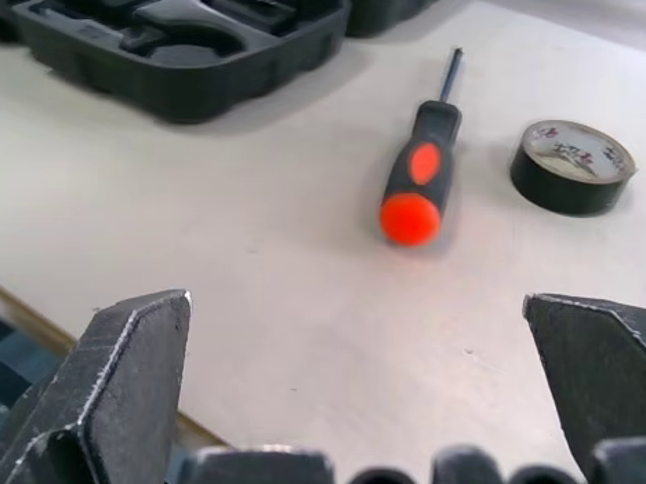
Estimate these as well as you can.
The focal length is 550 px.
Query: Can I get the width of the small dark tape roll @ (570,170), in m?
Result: ~0.050 metres
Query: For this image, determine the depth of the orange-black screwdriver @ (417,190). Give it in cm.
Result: ~21.6 centimetres
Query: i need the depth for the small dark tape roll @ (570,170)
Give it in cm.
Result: ~24.6 centimetres
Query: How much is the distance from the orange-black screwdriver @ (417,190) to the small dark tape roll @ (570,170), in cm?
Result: ~8.2 centimetres
